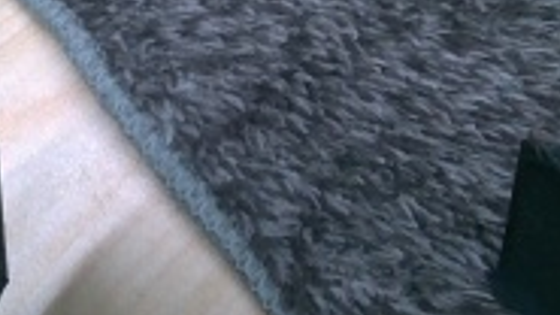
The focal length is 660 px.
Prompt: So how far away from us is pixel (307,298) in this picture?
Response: The distance from the camera to pixel (307,298) is 10.8 cm.

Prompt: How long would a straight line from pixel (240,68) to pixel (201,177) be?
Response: The distance separating pixel (240,68) and pixel (201,177) is roughly 2.3 cm.

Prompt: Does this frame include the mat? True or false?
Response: True.

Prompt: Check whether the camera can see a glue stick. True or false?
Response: False.

